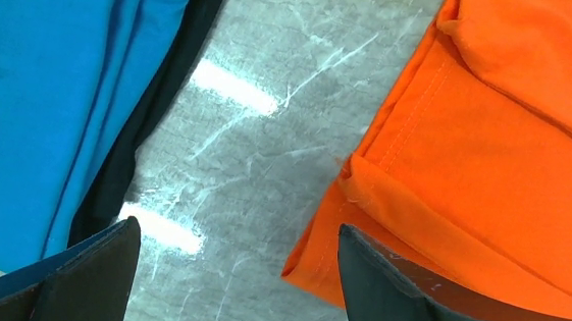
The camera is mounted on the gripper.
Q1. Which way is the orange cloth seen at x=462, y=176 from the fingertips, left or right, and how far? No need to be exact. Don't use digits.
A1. Right by one hundred thirty-one millimetres.

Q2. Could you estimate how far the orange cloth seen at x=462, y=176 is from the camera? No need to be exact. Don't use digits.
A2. Two hundred thirty-nine millimetres.

